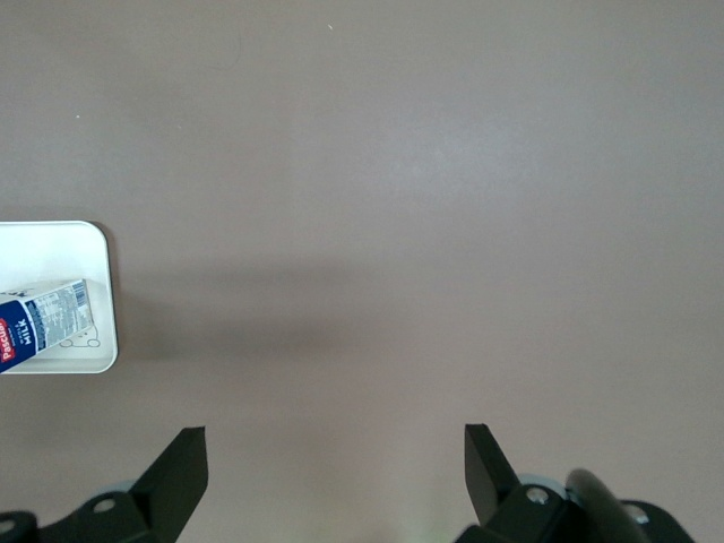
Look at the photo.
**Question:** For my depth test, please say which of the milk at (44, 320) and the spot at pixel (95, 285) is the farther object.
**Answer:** Out of the milk at (44, 320) and the spot at pixel (95, 285), the one further from the camera is the spot at pixel (95, 285).

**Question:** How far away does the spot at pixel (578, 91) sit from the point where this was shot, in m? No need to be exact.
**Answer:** Measured from the camera, the spot at pixel (578, 91) is 0.57 meters away.

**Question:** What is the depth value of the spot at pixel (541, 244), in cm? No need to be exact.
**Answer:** Measured from the camera, the spot at pixel (541, 244) is 60 centimeters away.

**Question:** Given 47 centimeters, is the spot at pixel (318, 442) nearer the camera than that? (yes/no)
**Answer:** No.

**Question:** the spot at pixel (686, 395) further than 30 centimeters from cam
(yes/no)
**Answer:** Yes.

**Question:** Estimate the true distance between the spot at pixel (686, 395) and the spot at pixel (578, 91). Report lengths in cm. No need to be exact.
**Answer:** The distance of the spot at pixel (686, 395) from the spot at pixel (578, 91) is about 46 centimeters.

